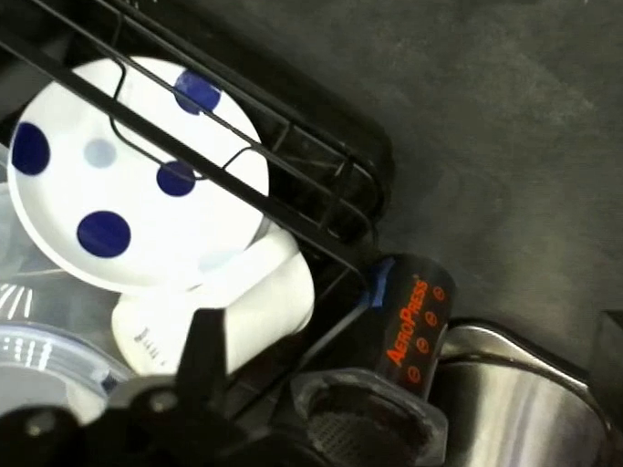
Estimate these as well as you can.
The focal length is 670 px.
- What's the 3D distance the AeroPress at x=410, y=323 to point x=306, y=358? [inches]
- 3.2 inches
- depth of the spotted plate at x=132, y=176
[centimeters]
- 38.3 centimeters
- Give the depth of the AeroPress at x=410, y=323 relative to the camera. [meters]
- 0.435 meters
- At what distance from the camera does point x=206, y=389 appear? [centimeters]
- 12.2 centimeters
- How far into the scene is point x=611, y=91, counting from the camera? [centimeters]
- 34.9 centimeters
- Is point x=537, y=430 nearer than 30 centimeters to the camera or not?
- No
